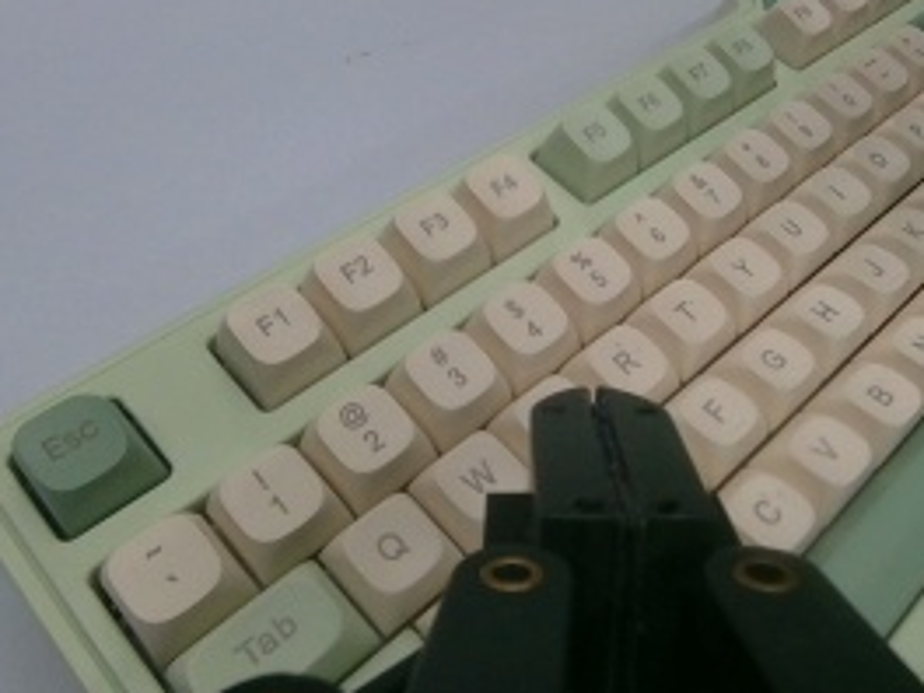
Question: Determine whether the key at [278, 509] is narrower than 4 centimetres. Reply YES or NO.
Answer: YES

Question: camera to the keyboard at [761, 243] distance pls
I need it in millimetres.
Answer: about 171 millimetres

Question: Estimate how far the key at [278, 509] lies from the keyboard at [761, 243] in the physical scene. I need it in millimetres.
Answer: about 118 millimetres

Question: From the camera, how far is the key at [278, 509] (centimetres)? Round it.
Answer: about 12 centimetres

